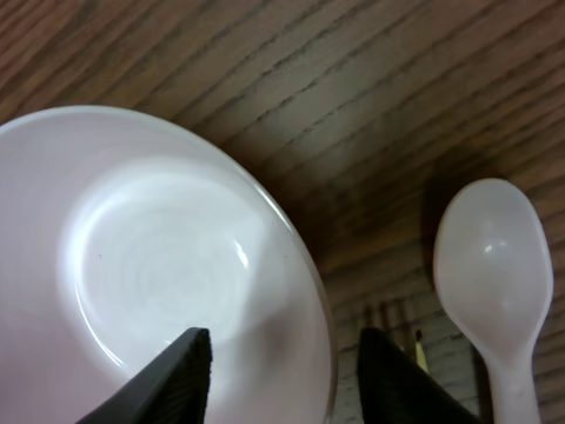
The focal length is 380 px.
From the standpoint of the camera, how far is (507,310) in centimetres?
11.4

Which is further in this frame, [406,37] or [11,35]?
[11,35]

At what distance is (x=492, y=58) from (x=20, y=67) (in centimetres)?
16.2

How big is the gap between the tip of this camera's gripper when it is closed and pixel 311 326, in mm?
26

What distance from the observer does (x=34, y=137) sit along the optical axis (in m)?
0.104

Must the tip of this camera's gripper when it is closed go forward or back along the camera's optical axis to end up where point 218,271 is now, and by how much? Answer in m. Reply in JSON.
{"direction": "forward", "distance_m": 0.035}

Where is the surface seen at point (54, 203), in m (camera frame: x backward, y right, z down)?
(-0.123, -0.074, -0.003)

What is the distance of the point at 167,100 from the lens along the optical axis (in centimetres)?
13.2

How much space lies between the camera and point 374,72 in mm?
119

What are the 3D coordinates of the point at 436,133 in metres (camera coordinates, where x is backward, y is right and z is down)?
(-0.119, 0.048, -0.024)

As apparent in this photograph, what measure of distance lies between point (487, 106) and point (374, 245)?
0.055 m

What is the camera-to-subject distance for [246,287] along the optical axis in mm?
129

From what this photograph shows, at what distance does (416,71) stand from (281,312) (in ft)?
0.287

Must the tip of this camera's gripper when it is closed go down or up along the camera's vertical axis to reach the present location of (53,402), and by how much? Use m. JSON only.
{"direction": "down", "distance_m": 0.030}

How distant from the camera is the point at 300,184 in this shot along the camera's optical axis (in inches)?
5.07

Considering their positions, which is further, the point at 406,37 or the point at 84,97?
the point at 84,97

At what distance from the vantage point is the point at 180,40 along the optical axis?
0.420 feet

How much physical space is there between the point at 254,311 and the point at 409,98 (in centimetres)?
8.5

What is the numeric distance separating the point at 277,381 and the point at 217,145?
0.268 ft

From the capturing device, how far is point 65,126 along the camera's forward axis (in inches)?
4.07

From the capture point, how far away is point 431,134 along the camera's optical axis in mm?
120

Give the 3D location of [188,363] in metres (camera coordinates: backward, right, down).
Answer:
(-0.077, -0.019, 0.031)

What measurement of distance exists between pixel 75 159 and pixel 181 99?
0.040 m

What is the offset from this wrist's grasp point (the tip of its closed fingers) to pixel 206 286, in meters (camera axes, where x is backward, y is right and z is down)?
(-0.037, -0.025, -0.009)
